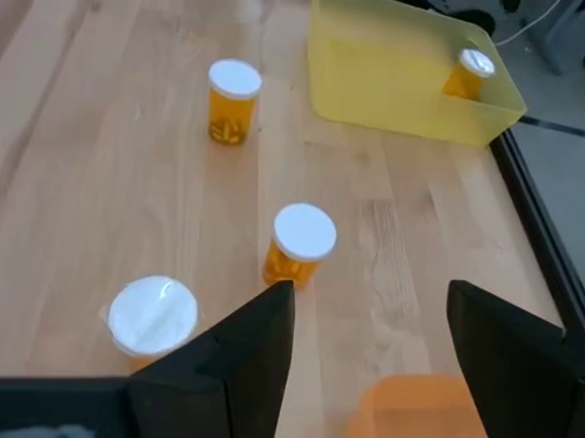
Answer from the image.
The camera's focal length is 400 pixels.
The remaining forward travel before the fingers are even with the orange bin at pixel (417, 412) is 5.2 inches.
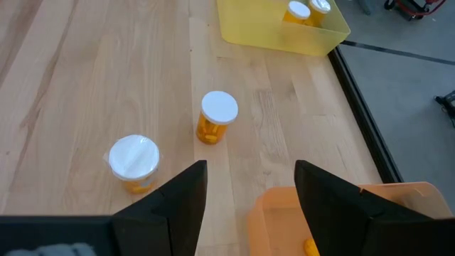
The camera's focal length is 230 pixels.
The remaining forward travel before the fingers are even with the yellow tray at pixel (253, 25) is 13.7 inches.
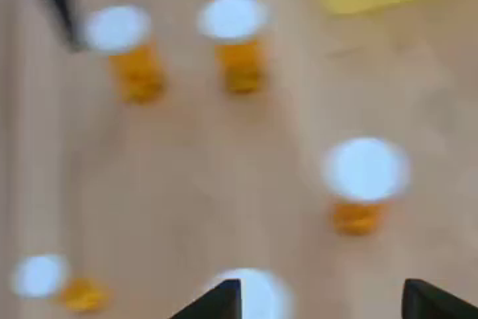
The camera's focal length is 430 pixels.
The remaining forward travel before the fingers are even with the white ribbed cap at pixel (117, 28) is 10.1 inches.
